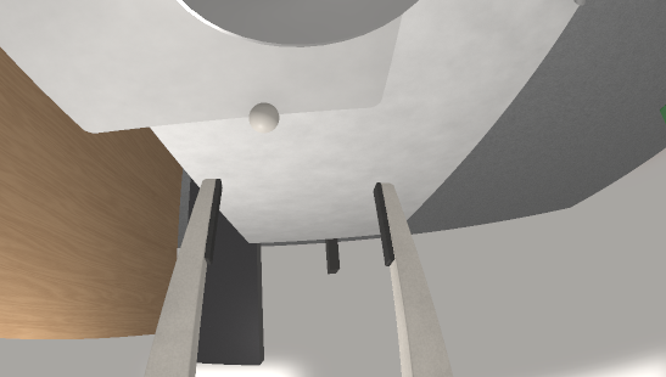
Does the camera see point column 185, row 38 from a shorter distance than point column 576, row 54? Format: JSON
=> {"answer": true}
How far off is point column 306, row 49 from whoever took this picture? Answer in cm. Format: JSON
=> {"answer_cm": 32.4}
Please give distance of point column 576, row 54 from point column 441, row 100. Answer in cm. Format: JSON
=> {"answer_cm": 140.6}
